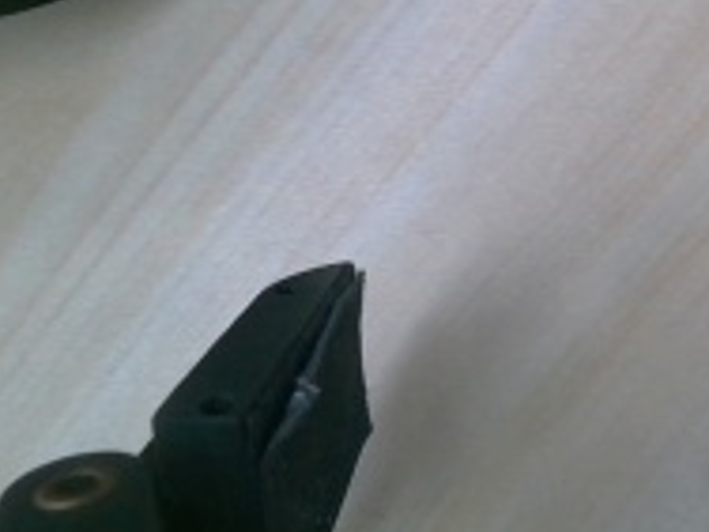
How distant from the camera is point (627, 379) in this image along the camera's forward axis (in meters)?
0.138

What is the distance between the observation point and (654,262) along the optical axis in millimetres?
140

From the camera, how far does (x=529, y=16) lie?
14.6 cm

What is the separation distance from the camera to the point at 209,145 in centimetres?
15.0

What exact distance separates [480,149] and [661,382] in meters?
0.053

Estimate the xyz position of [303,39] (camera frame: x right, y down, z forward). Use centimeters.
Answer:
(-0.8, -4.0, 15.0)

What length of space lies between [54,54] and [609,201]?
0.100 metres

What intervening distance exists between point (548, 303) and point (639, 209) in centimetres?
2.4

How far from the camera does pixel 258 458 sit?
71mm

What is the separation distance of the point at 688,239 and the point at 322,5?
0.256 feet

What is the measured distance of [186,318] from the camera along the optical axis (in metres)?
0.147

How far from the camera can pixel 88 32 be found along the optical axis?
0.154 meters

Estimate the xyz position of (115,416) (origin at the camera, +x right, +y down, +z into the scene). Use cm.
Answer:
(-3.9, 2.5, 14.7)

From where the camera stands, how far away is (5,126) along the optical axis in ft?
0.504

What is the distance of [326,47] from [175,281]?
0.049 m

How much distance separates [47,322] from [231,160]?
0.134 feet

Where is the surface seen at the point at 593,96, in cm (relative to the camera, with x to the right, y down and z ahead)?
(4.4, -3.1, 14.3)

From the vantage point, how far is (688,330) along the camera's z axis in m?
0.138
